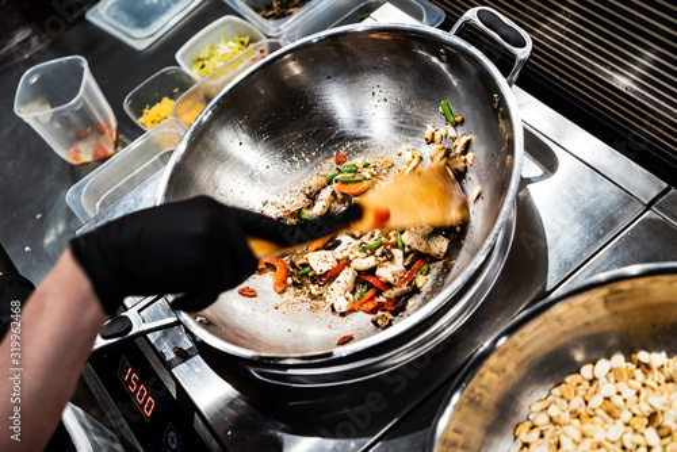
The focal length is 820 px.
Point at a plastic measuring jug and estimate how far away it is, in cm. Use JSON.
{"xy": [67, 110], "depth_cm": 100.8}
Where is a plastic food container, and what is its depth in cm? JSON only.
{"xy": [125, 171], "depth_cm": 98.4}
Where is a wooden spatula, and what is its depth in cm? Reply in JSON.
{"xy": [400, 205], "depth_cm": 75.2}
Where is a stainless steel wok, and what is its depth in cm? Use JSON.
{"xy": [360, 125], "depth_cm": 85.4}
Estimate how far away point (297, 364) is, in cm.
64.5
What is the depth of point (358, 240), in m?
0.791
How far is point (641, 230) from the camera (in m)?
0.720
